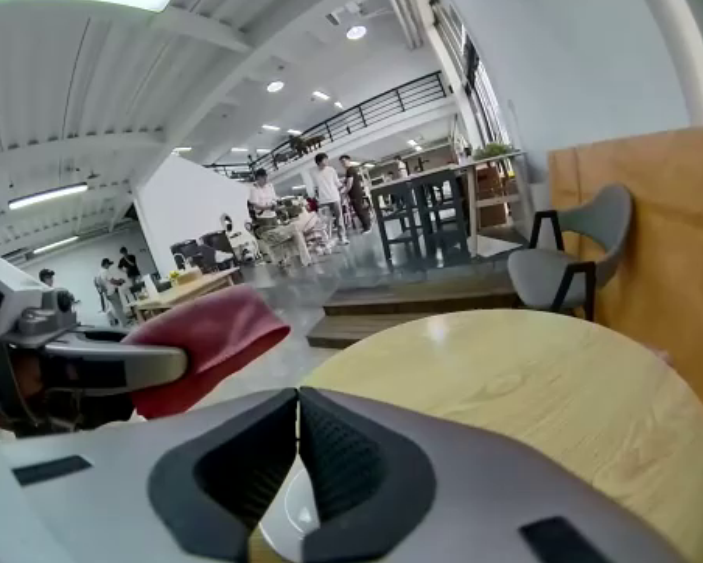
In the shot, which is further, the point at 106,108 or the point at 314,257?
the point at 314,257

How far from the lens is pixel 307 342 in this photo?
1907 mm

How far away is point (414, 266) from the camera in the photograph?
87.88 inches

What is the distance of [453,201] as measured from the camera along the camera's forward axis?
2008 mm

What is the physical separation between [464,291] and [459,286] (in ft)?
0.260

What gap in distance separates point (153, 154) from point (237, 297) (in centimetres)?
421.6

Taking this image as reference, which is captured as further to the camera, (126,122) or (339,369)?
(126,122)

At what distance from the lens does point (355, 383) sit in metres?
0.374

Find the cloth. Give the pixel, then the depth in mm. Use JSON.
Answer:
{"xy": [209, 338], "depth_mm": 160}

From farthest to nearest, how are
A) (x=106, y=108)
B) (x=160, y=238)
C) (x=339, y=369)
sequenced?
(x=160, y=238) > (x=106, y=108) > (x=339, y=369)

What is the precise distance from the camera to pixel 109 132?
1570mm

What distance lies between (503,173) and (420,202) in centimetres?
120.2

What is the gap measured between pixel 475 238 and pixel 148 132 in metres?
4.127

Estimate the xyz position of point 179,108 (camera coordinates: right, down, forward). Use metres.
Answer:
(-2.029, -2.201, 1.942)

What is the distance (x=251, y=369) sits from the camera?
1679 mm

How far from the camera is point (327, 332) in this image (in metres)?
1.820

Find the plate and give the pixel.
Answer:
(291, 517)

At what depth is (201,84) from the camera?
1710 mm

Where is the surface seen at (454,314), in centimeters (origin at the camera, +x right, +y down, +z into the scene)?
(21.3, 6.8, 47.6)
